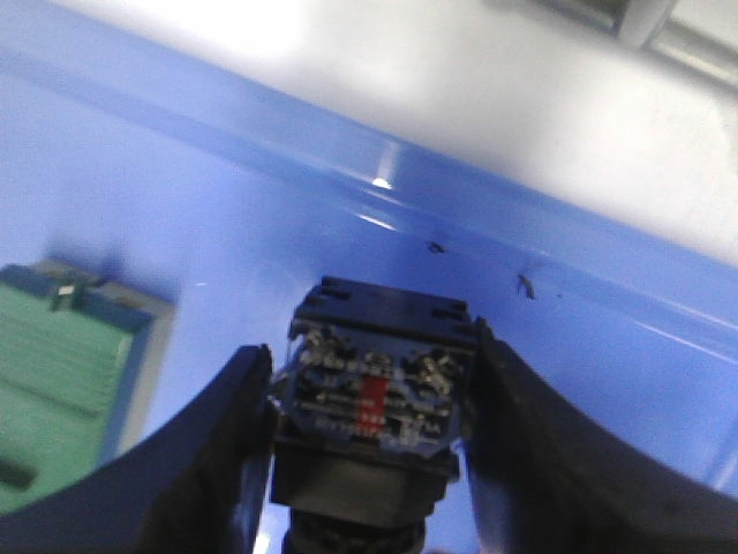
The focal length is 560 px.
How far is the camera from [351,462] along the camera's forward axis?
10.8cm

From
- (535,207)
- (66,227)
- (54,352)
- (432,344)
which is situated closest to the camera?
(432,344)

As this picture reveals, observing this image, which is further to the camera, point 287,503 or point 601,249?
point 601,249

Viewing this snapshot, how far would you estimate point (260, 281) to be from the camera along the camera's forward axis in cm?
17.6

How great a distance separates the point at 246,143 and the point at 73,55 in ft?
0.155

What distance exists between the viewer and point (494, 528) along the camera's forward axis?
0.100 metres

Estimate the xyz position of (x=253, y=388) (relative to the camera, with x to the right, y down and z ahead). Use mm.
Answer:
(-21, 25, 104)

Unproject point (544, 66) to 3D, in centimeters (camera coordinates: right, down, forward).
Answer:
(4.9, -5.2, 16.0)

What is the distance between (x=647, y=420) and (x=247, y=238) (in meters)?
0.134

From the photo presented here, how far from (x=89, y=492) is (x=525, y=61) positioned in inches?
5.74

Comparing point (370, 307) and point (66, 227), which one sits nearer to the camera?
point (370, 307)

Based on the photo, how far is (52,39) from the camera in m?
0.142

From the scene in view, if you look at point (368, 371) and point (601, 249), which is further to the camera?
point (601, 249)

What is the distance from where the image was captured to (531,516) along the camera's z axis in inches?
3.27

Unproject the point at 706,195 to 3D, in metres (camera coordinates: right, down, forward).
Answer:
(0.096, -0.016, 0.162)

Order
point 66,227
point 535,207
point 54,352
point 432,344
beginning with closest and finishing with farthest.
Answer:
point 432,344
point 535,207
point 54,352
point 66,227

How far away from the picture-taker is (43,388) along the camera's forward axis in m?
0.158

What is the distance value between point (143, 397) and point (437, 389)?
0.112 meters

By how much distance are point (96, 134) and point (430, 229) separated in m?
0.105

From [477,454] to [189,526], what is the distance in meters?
0.059

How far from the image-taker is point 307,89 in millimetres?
167

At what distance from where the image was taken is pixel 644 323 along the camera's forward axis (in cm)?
16.7

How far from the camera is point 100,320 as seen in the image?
0.154 meters
